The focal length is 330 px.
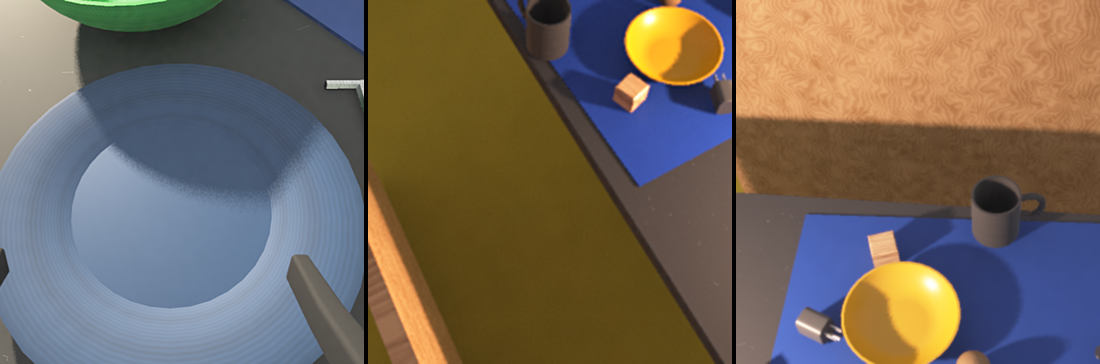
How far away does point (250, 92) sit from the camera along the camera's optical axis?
0.698 feet

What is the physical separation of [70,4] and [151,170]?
0.12m

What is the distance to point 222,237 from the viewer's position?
0.18 meters

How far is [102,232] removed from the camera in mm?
180

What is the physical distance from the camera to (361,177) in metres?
0.20

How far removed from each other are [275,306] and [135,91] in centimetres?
15.3

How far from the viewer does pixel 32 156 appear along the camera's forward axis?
0.19 metres

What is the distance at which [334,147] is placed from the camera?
18.9 cm

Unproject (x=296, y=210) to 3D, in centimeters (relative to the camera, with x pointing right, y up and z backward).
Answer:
(6.1, -1.5, -17.9)

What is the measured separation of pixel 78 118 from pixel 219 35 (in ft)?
0.44

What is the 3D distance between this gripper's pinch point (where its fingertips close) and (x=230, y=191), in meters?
0.08

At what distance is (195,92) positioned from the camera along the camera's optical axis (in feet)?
0.71

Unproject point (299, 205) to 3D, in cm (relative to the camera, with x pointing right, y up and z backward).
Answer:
(6.2, -1.3, -18.0)

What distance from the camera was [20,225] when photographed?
0.569ft

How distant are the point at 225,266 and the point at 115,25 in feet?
0.55

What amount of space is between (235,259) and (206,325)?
36mm

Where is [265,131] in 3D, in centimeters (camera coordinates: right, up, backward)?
(5.0, 3.0, -20.3)

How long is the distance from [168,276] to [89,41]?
200mm

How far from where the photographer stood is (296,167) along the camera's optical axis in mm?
190
